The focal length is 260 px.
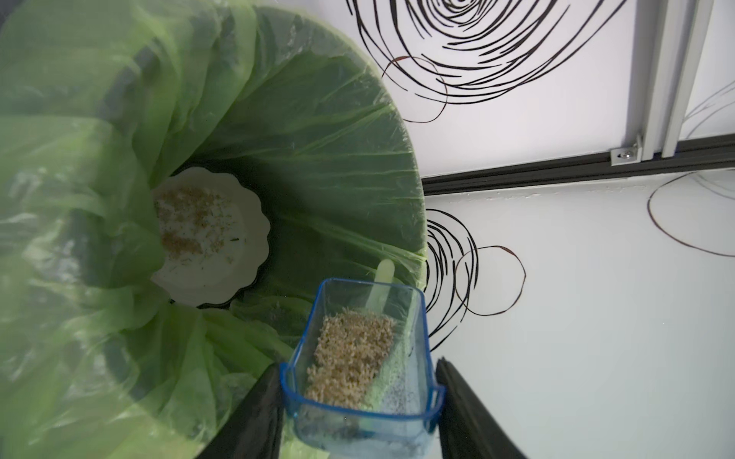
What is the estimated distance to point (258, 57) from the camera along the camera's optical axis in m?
0.12

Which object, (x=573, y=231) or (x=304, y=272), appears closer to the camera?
(x=304, y=272)

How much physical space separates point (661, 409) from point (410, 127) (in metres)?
0.49

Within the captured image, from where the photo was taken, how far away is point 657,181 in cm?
37.5

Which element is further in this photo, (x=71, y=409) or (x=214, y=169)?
(x=214, y=169)

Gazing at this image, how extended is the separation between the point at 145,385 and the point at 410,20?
1.405 feet

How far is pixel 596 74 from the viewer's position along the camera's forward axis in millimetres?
325

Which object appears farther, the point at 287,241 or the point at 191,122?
the point at 287,241

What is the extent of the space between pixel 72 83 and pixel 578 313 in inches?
19.86

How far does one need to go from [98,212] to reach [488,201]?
22.17 inches

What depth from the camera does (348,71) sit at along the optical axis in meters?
0.15

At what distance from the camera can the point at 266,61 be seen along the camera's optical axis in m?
0.12

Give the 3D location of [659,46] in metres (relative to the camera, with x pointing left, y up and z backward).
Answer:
(-0.315, 0.178, -0.269)

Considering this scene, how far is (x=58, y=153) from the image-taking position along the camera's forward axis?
6.5 centimetres

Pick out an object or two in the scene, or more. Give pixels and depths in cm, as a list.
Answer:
- bin [317,119]: 19.2 cm

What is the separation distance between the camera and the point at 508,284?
42.8 centimetres

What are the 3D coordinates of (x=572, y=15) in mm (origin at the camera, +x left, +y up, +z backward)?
(-238, 223, -287)

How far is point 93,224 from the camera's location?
0.07 meters
